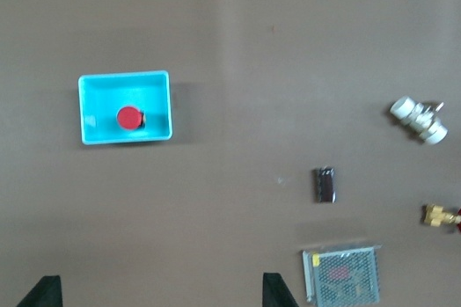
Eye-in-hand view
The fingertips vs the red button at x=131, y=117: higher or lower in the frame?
The fingertips are lower in the frame.
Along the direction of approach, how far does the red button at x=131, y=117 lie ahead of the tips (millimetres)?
I'd say 378 millimetres.
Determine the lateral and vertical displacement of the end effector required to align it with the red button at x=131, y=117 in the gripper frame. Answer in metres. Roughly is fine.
To center the red button at x=131, y=117 on the tool axis, the gripper moves 0.08 metres to the left and 0.09 metres up.
